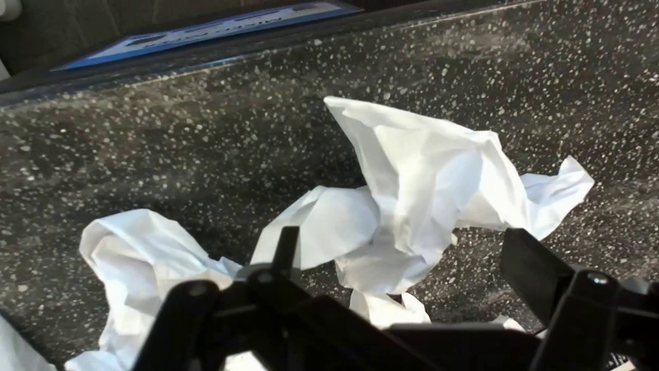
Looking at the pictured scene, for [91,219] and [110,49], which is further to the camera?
[110,49]

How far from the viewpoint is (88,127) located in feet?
0.575

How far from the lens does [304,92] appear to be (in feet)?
0.600

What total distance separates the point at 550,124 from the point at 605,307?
144 millimetres

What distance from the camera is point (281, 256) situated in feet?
0.426

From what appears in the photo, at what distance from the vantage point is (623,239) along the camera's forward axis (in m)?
0.265

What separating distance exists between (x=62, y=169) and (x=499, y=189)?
0.663ft

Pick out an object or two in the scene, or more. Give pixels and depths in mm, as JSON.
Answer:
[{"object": "tissue", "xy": [427, 190], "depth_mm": 163}]

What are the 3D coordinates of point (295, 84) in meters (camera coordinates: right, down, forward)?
(-0.017, -0.049, 0.180)

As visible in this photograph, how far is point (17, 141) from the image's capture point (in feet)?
0.567

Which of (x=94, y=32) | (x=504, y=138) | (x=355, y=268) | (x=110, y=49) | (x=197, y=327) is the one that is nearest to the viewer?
(x=197, y=327)

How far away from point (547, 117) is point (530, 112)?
0.012 metres

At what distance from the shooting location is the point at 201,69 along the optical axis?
6.74 inches

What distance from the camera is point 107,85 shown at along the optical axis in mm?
170

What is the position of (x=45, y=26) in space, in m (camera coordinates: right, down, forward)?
(-0.644, -0.364, 0.855)

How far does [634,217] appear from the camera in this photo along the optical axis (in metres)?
0.256

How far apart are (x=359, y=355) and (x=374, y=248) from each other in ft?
0.326

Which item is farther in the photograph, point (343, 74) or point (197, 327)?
point (343, 74)
